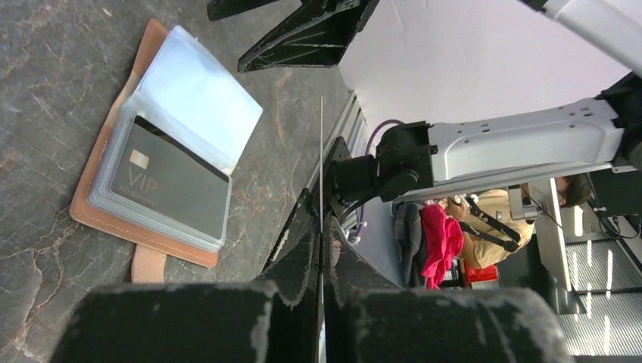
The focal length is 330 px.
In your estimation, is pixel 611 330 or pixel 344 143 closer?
pixel 344 143

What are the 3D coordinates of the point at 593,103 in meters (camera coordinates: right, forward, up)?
(0.304, 0.368, 0.090)

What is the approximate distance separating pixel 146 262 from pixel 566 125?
0.424 meters

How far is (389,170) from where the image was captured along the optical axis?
41.5 cm

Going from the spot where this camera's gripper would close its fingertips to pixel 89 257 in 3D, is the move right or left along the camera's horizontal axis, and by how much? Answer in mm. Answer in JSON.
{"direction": "left", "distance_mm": 121}

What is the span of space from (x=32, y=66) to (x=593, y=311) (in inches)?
202.41

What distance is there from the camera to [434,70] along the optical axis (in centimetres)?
65.3

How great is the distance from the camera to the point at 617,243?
13.645 ft

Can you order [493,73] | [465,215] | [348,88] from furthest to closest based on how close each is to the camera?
[465,215] → [348,88] → [493,73]

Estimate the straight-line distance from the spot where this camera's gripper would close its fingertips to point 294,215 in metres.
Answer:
0.226

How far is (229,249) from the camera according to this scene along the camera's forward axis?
0.868 feet

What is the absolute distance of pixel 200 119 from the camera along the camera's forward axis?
0.250 metres

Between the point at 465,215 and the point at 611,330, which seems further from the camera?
the point at 611,330

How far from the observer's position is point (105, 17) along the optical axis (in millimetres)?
204

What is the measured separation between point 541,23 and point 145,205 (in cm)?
67.7

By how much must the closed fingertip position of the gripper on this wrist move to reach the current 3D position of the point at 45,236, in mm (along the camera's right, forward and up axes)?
(-130, 4, -7)

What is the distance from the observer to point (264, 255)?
0.305 metres

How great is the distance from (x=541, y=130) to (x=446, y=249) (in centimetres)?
47.0

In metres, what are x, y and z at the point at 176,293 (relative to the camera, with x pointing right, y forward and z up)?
(-0.015, 0.033, -0.011)

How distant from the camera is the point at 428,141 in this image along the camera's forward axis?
0.410 metres

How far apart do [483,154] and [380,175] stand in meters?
0.125

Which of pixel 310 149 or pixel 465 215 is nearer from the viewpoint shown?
pixel 310 149

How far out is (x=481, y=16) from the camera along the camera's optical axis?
0.579 meters

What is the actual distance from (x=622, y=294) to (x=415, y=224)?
14.995 ft

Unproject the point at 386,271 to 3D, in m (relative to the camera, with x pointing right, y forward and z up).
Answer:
(0.120, 0.650, -0.176)

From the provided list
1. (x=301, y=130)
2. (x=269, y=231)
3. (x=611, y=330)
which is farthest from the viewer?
(x=611, y=330)

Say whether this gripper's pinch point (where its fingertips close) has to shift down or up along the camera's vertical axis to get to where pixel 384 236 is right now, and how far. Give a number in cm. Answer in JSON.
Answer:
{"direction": "down", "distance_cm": 9.5}
